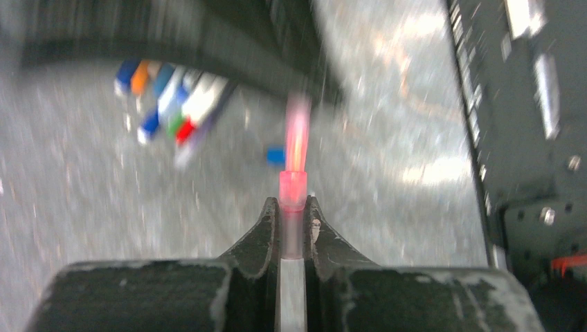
| the surface at (x=438, y=150) distance from lens (inches) | 11.5 |
| Euclidean the surface at (x=517, y=135)–the surface at (x=468, y=105) (inches) | 2.1 |
| depth of the surface at (x=559, y=155) (inches) | 10.8 |
